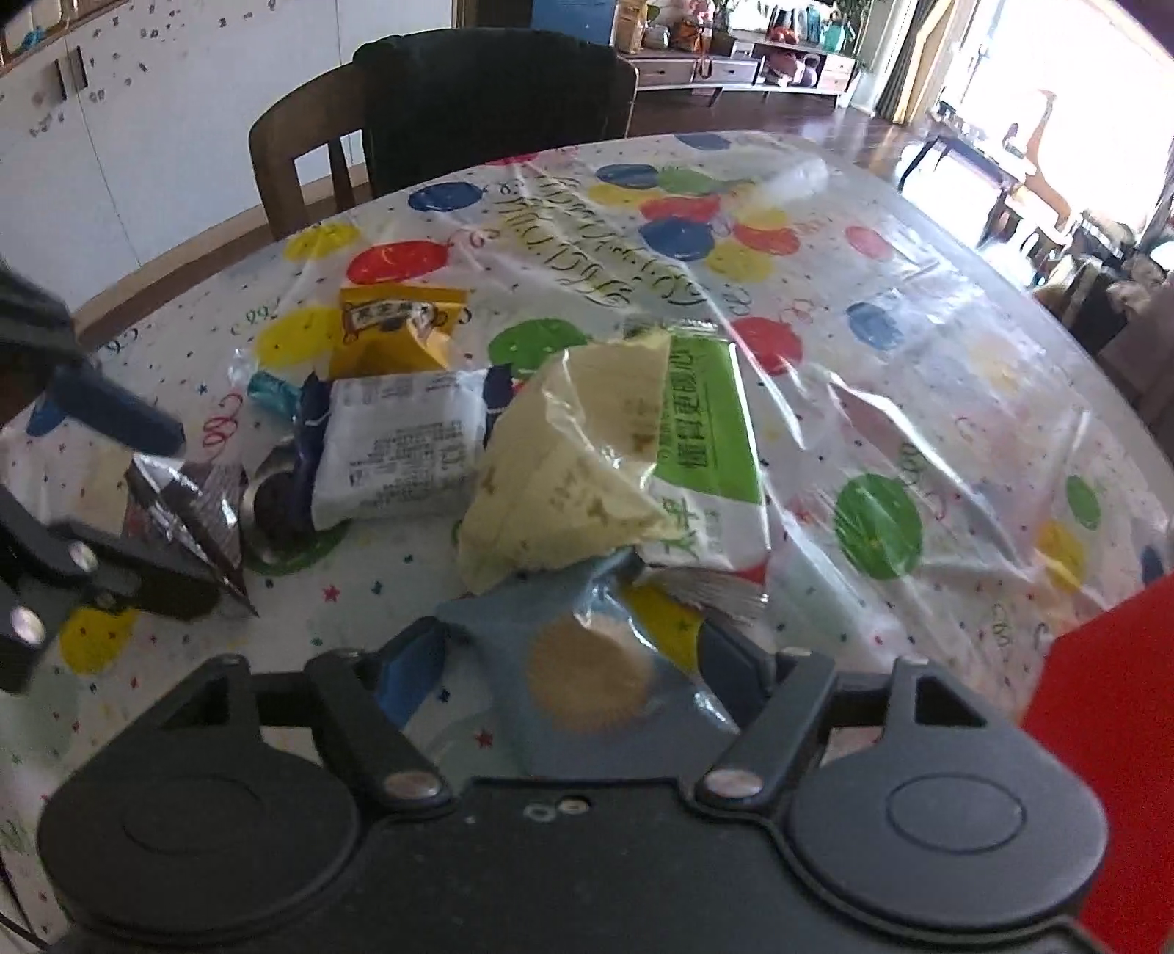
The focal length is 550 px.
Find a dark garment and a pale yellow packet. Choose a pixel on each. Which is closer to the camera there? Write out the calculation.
Dark garment: at (454, 100), depth ≈ 45.3 cm
Pale yellow packet: at (569, 461), depth ≈ 13.9 cm
Depths: 13.9 < 45.3
Closer: pale yellow packet
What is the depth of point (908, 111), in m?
3.048
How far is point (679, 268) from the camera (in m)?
0.268
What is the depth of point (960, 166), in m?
2.373
